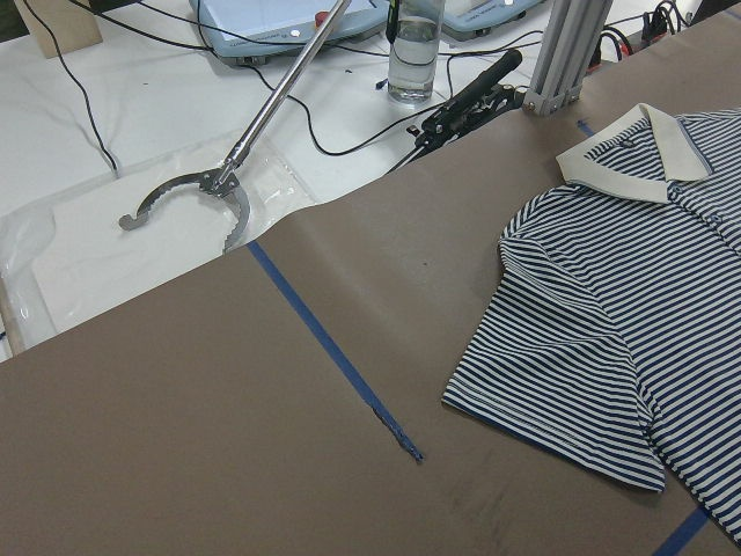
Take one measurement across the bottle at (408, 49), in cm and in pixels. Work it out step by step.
Actual size: about 6.8 cm
Edge pixels: (390, 47), (437, 54)
Apparent size = sqrt((437 - 390)^2 + (54 - 47)^2) = 48 px
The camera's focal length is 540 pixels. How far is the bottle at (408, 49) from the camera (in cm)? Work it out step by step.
Depth = focal length * actual size / apparent size = 540 * 6.8 / 48 = 76.5 cm
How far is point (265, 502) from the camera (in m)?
0.38
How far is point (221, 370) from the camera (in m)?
0.44
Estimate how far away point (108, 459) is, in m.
0.39
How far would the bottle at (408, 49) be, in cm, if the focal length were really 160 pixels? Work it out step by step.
Depth = focal length * actual size / apparent size = 160 * 6.8 / 48 = 22.7 cm
